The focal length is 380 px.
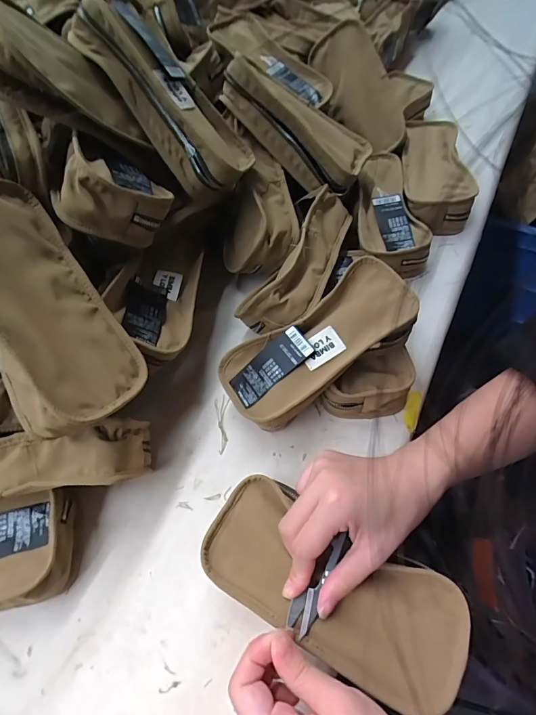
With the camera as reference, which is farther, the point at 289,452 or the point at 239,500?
the point at 289,452

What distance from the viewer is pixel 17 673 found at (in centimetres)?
29.7

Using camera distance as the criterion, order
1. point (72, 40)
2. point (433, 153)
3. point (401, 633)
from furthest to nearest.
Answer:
1. point (433, 153)
2. point (72, 40)
3. point (401, 633)

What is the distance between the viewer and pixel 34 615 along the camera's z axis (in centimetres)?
31.8

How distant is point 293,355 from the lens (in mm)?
348

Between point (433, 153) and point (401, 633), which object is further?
point (433, 153)

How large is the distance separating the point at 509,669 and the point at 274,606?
11.72 inches

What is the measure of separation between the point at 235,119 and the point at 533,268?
33.60 inches

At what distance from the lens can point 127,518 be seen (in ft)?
1.154

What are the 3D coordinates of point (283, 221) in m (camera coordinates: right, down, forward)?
(0.018, -0.150, 0.422)

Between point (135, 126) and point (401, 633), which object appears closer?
point (401, 633)

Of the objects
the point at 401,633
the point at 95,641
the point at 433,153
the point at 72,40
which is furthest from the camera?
the point at 433,153

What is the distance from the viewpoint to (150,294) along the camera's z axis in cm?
38.6

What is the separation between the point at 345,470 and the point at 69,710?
272 mm

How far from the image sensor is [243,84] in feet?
1.408

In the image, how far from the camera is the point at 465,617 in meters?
0.259

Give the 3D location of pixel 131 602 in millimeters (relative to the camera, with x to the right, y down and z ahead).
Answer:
(-114, 205, 318)

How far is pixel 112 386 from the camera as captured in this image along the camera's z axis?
0.295 m

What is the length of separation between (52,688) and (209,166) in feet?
1.502

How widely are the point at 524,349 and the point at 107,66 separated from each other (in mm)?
466

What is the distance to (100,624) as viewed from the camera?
0.311 metres

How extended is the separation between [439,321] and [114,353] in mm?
352

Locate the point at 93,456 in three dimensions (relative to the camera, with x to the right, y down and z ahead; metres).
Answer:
(-0.137, 0.077, 0.298)
